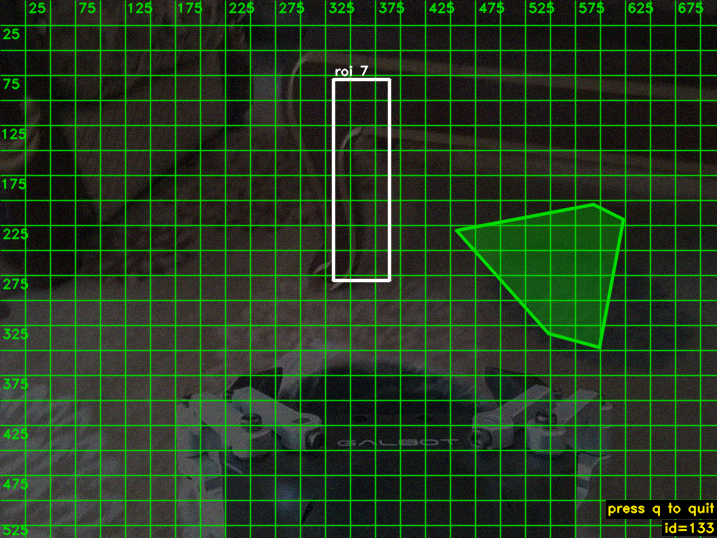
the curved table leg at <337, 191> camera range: 28.0 inches
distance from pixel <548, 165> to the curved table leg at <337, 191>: 35.9 inches
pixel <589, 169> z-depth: 52.6 inches
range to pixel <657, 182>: 50.9 inches
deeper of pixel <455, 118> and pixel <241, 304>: Pixel <241, 304>
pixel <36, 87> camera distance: 26.9 inches
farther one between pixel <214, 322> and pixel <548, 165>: Pixel <548, 165>
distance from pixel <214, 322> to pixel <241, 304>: 2.4 inches
